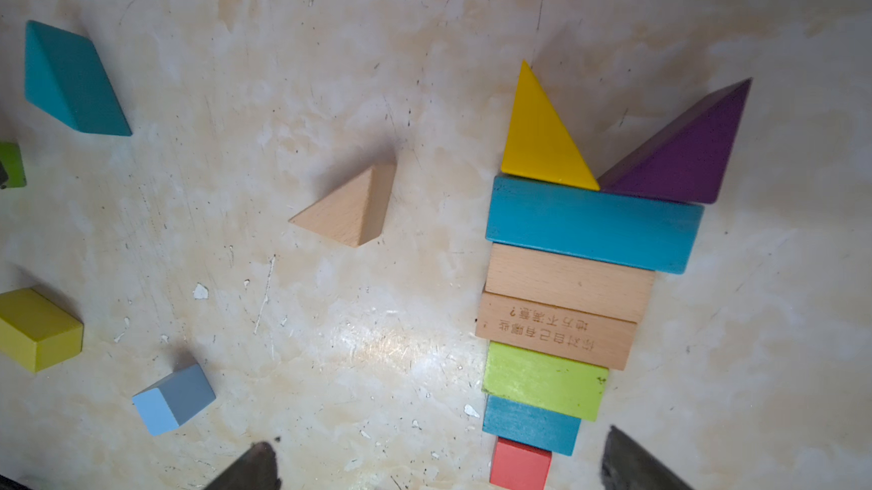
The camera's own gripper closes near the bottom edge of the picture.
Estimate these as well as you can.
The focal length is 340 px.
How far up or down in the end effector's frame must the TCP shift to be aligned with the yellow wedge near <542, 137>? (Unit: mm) It's 70 mm up in the gripper's frame.
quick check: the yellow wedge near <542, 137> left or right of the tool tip Right.
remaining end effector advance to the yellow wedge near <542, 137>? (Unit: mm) That'd be 85 mm.
